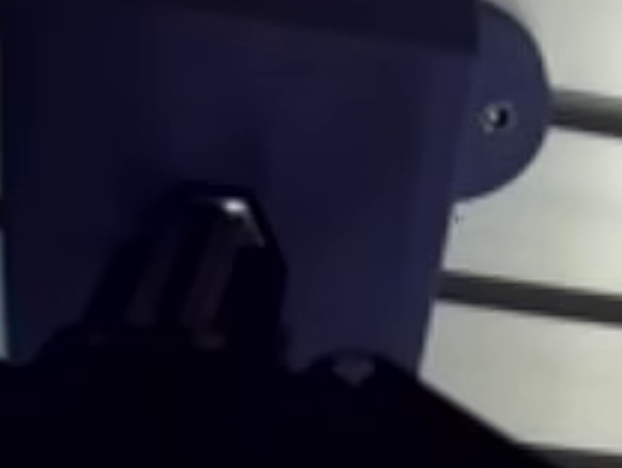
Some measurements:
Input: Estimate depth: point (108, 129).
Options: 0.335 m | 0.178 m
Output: 0.178 m
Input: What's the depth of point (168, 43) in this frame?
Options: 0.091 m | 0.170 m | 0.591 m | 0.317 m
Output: 0.170 m
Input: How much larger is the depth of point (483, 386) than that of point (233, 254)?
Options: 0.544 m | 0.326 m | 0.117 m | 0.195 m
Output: 0.117 m
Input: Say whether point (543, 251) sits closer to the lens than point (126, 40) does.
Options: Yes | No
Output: No
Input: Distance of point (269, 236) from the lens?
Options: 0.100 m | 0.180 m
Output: 0.180 m
